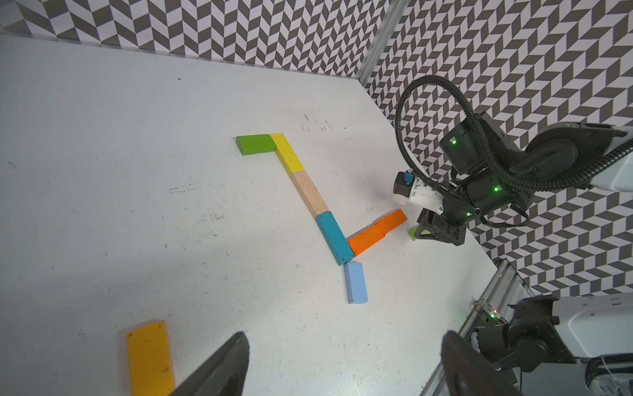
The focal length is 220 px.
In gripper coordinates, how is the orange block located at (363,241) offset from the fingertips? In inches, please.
2.2 in right, 5.7 in down, 11.1 in forward.
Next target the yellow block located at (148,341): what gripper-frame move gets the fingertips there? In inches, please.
7.2 in left, 4.6 in down, 3.0 in forward.
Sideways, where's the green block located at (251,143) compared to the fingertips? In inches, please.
5.8 in left.
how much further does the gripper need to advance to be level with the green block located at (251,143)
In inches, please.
Around 13.5 in.
